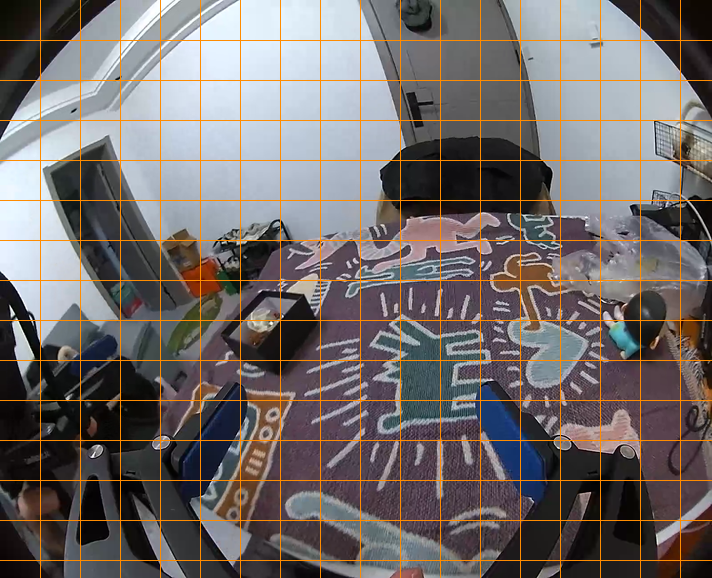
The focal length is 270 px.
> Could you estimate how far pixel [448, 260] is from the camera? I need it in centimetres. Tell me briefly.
About 48.1 cm from the camera.
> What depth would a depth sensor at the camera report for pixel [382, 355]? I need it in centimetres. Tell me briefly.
About 35.4 cm from the camera.
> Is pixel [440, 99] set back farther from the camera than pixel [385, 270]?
yes
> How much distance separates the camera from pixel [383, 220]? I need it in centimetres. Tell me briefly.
78.0 cm.
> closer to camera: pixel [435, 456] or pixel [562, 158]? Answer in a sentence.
Pixel [435, 456] is closer to the camera.
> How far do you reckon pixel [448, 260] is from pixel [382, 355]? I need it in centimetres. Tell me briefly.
Just about 23.5 cm.
